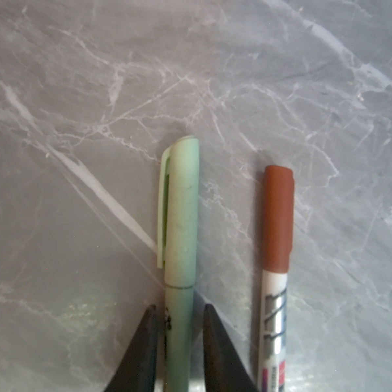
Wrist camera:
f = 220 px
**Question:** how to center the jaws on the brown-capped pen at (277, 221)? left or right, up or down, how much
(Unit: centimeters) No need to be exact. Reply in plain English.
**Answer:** The sideways and vertical offset from the gripper's axis to the brown-capped pen at (277, 221) is 4 centimetres to the right and 4 centimetres up.

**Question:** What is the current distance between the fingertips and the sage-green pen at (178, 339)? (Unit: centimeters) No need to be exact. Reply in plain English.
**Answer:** Distance from the claw tips to the sage-green pen at (178, 339) is estimated at 1 centimetre.

